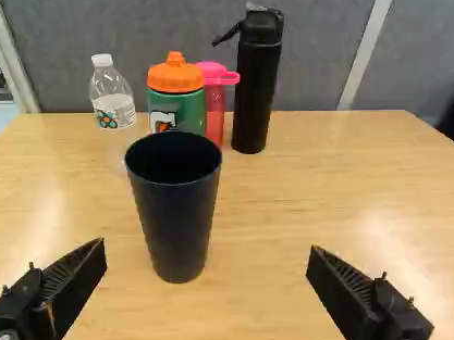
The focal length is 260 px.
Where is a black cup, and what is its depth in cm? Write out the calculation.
Location: (172, 166)
Endpoints: (166, 131), (202, 269)
Size in the image = √((202 − 166)² + (269 − 131)²) = 143 px
Real size ≈ 17.0 cm
Depth = focal length × real size / size in the image = 260 × 17.0 / 143 = 30.9 cm
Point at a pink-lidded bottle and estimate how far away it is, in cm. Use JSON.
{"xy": [216, 76], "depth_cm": 44.1}
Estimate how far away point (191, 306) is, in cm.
30.2
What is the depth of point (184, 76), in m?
0.296
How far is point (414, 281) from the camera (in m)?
0.331
